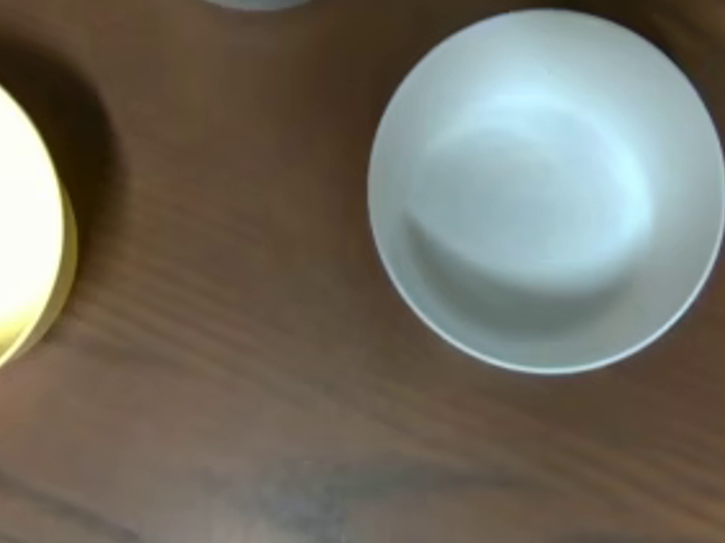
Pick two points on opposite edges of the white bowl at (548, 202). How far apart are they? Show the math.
Actual size ≈ 12.0 cm
Edges: (547, 11), (547, 371)
Size in the image = 371 - 11 = 360 px
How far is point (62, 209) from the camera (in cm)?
26.9
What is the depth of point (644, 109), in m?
0.293
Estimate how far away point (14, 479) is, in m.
0.311
